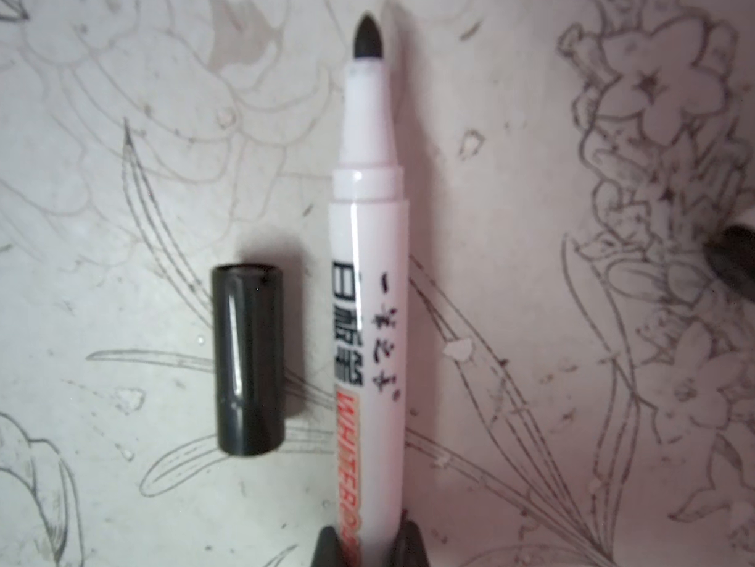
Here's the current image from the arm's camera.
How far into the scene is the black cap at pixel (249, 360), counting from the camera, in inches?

Maybe 3.1 inches.

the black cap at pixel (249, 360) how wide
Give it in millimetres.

About 13 millimetres, judging by the image.

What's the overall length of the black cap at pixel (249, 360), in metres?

0.035 metres end to end.

